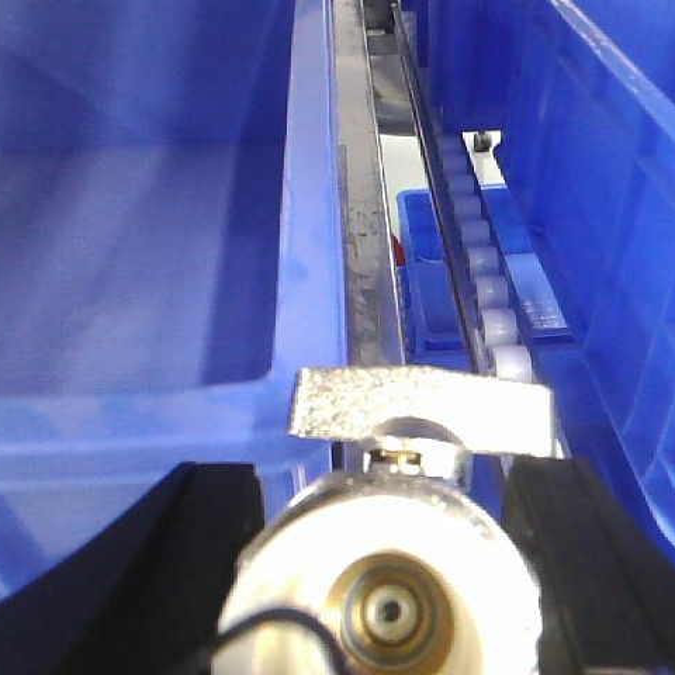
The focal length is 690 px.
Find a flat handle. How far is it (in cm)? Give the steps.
Location: (422, 411)
Opposite edges: (294, 395), (554, 419)
Apparent span = sqrt((554 - 294)^2 + (419 - 395)^2) = 261 px
True span ≈ 4.8 cm
Distance = focal length * true span / apparent span = 690 * 4.8 / 261 = 12.7 cm
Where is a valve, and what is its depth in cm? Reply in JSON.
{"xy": [387, 612], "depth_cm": 8.8}
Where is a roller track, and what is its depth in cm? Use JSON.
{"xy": [478, 274], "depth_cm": 49.6}
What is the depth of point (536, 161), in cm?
48.9
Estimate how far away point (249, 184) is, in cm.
54.7
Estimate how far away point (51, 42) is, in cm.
54.8
